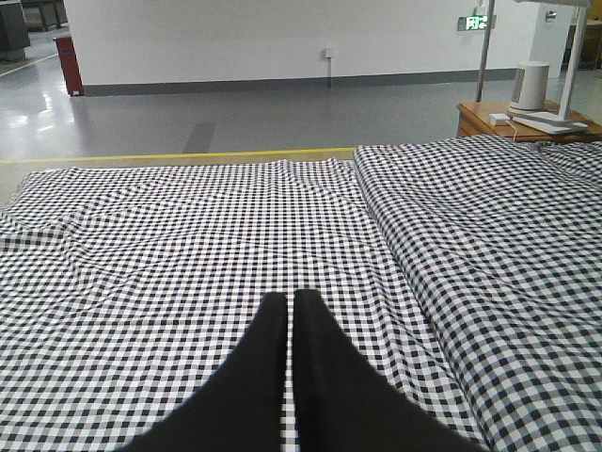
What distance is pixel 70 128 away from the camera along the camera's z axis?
12.256 feet

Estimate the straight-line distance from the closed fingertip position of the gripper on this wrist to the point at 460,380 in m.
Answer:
0.619

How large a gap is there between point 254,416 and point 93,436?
66.0 centimetres

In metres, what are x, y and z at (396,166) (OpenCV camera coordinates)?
(0.287, -0.109, 1.258)

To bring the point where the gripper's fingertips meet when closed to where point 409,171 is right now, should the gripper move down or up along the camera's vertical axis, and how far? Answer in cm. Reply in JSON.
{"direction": "up", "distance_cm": 12.1}

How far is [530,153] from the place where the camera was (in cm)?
124.0

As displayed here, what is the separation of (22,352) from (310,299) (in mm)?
800

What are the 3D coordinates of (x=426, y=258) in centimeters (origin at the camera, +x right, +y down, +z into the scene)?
(24.9, 9.5, 85.4)

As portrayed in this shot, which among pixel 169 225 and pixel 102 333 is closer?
pixel 102 333

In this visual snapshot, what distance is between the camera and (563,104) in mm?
1697

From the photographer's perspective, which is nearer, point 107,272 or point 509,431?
point 509,431

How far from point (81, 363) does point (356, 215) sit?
2.224ft

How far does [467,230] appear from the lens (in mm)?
915

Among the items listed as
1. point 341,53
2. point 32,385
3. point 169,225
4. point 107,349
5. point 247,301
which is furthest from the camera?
point 341,53

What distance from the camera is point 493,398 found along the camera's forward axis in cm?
58.5

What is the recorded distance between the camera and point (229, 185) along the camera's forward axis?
1340 mm

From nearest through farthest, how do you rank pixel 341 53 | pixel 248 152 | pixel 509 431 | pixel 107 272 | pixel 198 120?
1. pixel 509 431
2. pixel 107 272
3. pixel 248 152
4. pixel 198 120
5. pixel 341 53

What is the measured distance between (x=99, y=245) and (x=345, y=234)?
559 millimetres

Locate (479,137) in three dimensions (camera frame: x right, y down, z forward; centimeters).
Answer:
(56.0, -20.7, 138.8)

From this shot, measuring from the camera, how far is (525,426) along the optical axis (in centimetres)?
53.5

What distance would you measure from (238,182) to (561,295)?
0.880 meters

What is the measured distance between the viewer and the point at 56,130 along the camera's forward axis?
3.694 meters

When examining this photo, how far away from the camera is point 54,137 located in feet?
11.627

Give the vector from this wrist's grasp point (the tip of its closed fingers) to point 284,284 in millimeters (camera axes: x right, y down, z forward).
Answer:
(-11, 122, 781)

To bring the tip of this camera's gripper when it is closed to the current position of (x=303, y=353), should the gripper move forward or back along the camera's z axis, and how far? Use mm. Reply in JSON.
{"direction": "back", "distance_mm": 31}

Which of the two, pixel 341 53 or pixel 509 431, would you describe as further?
pixel 341 53
